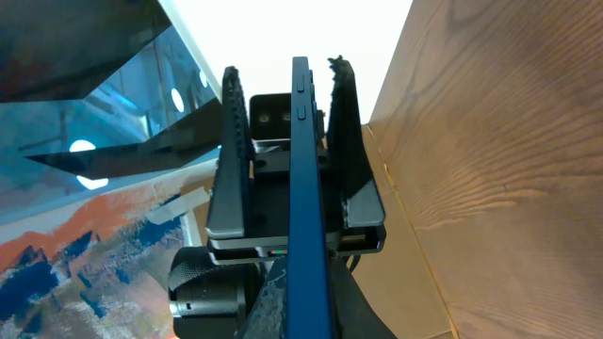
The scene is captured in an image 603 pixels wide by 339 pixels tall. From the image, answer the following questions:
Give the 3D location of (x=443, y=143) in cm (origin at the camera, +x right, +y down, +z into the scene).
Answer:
(25.9, -4.4, 54.5)

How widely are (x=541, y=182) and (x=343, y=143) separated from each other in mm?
342

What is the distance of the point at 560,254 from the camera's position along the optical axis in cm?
36.2

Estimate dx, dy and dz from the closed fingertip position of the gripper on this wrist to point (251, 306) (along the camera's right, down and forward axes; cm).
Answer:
(-3.5, 6.9, 13.4)

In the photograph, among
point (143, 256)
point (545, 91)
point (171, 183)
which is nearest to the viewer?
point (545, 91)

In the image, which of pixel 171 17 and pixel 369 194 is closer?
pixel 369 194

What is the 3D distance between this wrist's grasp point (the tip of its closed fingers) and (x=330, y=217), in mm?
70

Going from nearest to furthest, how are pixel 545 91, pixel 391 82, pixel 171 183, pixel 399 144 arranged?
1. pixel 545 91
2. pixel 391 82
3. pixel 399 144
4. pixel 171 183

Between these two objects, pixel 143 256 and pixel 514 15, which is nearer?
pixel 514 15

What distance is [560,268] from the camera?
1.212 ft

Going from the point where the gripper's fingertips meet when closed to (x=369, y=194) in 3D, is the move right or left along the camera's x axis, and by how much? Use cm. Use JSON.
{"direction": "right", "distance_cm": 3.4}

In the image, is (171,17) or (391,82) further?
(391,82)

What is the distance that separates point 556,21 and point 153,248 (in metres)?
0.91

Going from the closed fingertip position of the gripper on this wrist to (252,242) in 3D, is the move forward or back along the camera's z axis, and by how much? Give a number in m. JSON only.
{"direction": "forward", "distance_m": 0.060}

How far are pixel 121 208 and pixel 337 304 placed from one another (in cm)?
95.3

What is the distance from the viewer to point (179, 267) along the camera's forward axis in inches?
9.02

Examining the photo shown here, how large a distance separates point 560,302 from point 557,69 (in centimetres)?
29.5

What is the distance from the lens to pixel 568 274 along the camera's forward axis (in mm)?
359

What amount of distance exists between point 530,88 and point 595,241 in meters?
0.17

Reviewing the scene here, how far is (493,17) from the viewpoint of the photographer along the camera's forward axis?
13.74 inches

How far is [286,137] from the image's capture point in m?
0.22

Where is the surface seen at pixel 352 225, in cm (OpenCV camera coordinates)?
(2.7, 2.9, 15.2)

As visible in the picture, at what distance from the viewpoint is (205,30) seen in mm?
435

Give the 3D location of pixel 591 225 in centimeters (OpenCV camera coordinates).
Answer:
(30.1, 5.9, 31.2)

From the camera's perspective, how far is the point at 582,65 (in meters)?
0.27

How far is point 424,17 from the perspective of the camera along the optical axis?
0.48 m

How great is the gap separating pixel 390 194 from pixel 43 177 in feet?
2.97
